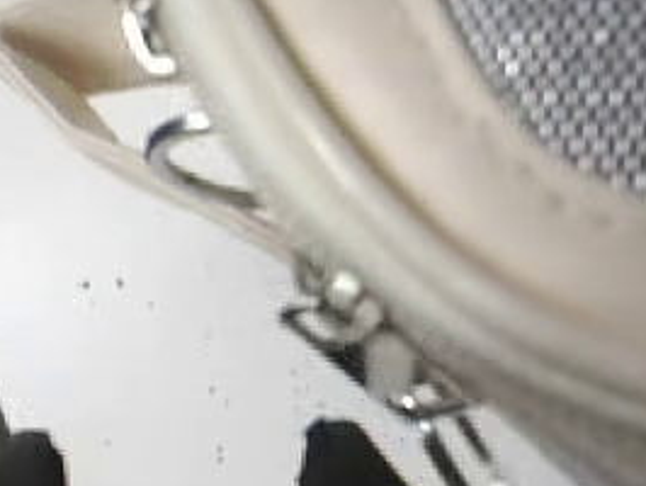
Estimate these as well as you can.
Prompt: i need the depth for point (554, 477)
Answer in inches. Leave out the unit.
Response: 8.2

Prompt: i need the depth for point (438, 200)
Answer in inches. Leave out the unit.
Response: 3.4

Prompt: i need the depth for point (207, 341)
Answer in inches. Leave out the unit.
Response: 9.5

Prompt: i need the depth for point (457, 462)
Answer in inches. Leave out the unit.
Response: 8.5

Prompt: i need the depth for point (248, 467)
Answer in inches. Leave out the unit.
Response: 9.1

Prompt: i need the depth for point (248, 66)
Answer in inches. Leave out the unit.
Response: 3.7

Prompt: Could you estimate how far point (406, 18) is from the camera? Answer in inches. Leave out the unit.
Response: 3.6

